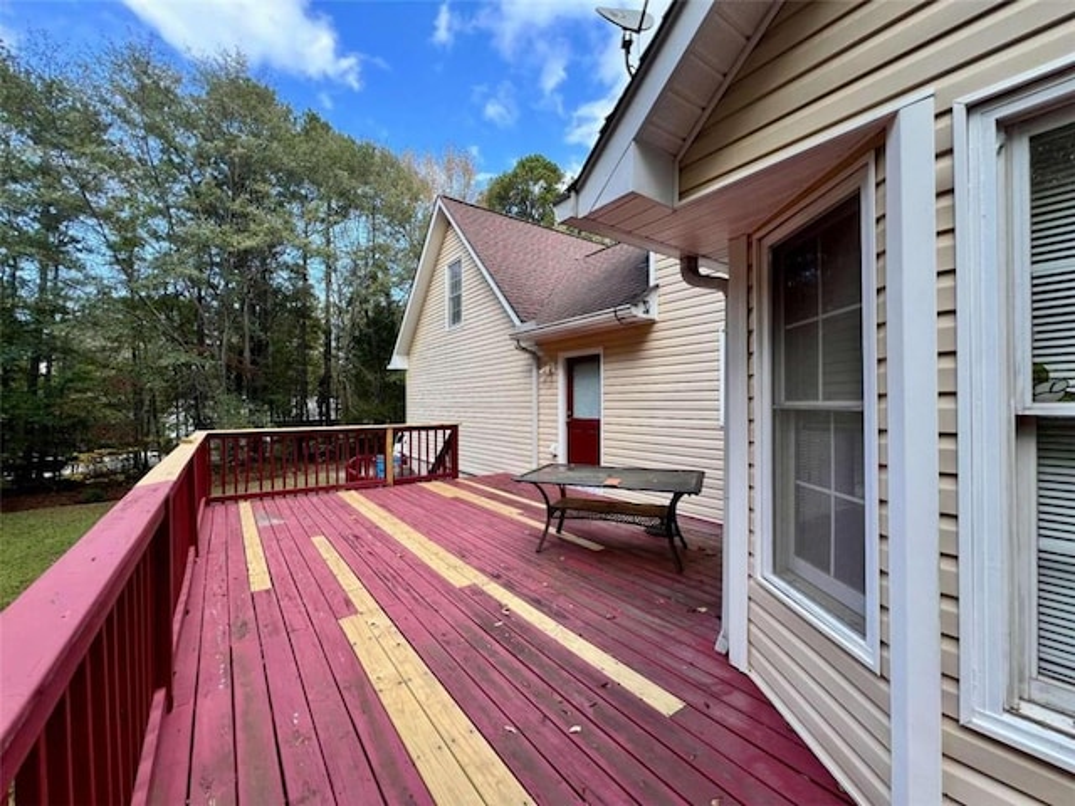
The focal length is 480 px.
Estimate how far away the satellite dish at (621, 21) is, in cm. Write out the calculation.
Edge pixels: (596, 11), (653, 17)
Actual size ≈ 31.4 cm
Apparent size = √((653 - 596)² + (17 - 11)²) = 57 px
Depth = focal length × actual size / apparent size = 480 × 31.4 / 57 = 264.4 cm
